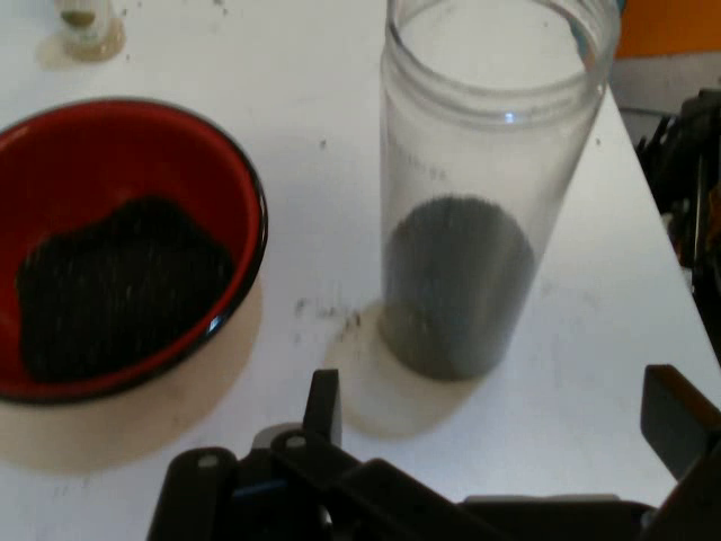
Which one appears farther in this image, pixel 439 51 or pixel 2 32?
pixel 2 32

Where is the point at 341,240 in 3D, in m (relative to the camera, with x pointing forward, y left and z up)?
(0.363, 0.010, 0.016)

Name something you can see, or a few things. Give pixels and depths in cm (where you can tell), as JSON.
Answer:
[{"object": "clear jar", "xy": [480, 214]}, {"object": "red bowl", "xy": [124, 242], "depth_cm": 33.9}]

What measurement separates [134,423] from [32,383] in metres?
0.050

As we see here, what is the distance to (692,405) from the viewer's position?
0.146 metres

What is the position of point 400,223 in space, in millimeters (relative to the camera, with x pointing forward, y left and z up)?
(230, -13, 16)

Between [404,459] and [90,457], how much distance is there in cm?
13.9

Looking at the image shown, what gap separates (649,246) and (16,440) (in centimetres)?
32.0

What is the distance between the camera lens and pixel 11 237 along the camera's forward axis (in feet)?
1.105

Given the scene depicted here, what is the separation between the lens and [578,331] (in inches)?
13.00

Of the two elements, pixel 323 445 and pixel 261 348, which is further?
pixel 261 348

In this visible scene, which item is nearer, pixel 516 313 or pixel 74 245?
pixel 516 313

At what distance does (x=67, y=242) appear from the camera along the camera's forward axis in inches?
13.46

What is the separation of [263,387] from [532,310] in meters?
0.136

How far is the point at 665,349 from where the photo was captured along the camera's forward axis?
1.063 ft

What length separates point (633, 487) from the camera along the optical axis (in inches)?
11.44

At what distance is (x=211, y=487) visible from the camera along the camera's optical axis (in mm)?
114

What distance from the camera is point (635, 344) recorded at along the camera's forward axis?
326 mm
